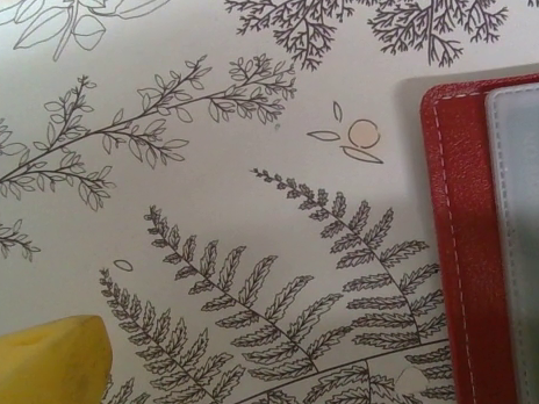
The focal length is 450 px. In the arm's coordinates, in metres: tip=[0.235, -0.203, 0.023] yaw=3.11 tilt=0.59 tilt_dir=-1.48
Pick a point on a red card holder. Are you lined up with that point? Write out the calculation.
Red card holder: pixel (454, 115)
Where the gripper would land: (336, 321)
Gap right in the picture ≈ 0.028 m
Gap up in the picture ≈ 0.045 m
Picture right, in the arm's axes = (cos(yaw), sin(yaw)) = (cos(3.11), sin(3.11)) = (-1.000, 0.032)
Picture up, in the arm's axes = (-sin(yaw), cos(yaw)) = (-0.032, -1.000)
Move = gap right * picture right + gap up * picture up = 0.028 * (-1.000, 0.032) + 0.045 * (-0.032, -1.000) = (-0.029, -0.044) m
New position = tip + move = (0.235, -0.203) + (-0.029, -0.044) = (0.206, -0.247) m
Length of the move = sqrt((-0.029)^2 + (-0.044)^2) = 0.053 m
Lined up (within 0.02 m)? 0.053 >= 0.02, so no
